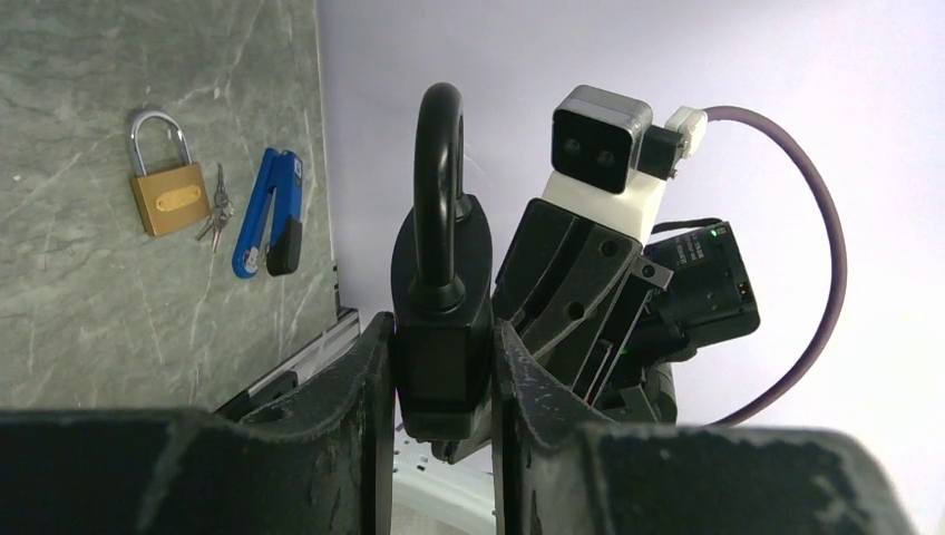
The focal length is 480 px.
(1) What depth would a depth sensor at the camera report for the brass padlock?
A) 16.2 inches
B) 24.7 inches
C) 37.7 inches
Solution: A) 16.2 inches
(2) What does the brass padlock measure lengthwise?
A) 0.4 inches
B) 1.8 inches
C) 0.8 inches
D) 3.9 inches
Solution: D) 3.9 inches
